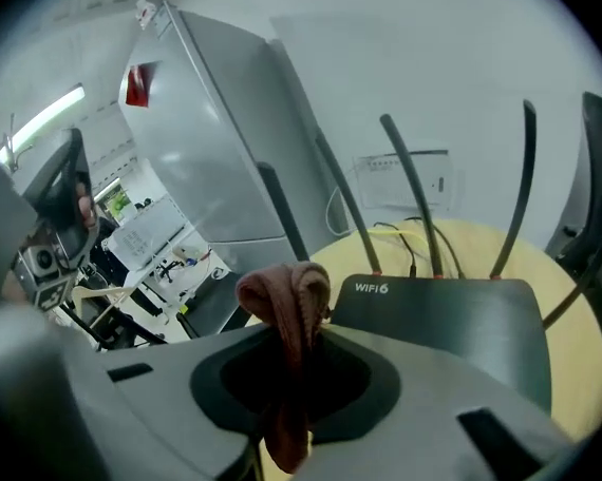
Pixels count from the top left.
How far is it from the surface at (217, 217) over to the cloth near (288, 291)?

58.2 centimeters

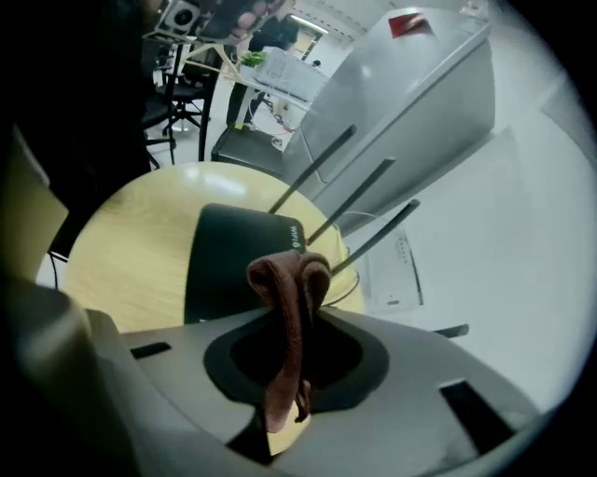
How far is it from the router near (229, 265) over to the brown cloth near (287, 280)?

11.4 centimeters

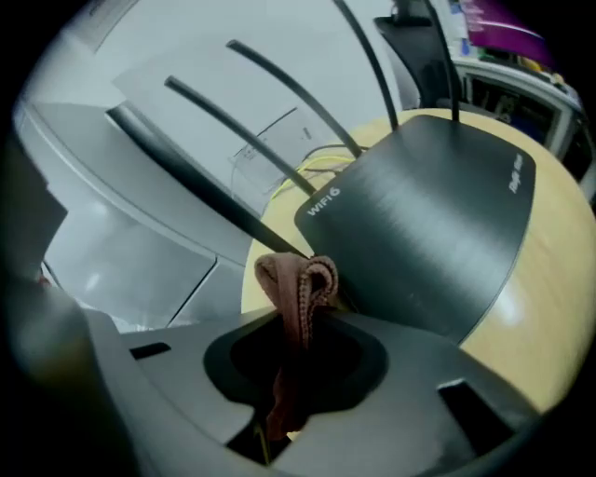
How far is it from the bunched cloth near (298, 279) over to the surface at (277, 273)?

1.4 centimeters

